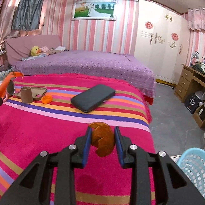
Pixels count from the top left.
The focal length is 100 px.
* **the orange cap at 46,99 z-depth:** 0.295 metres
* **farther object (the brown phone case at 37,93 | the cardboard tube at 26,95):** The brown phone case
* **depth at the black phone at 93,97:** 0.309 metres
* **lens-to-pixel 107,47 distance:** 2.516 metres
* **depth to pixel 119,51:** 2.532 metres
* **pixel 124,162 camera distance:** 0.061 metres
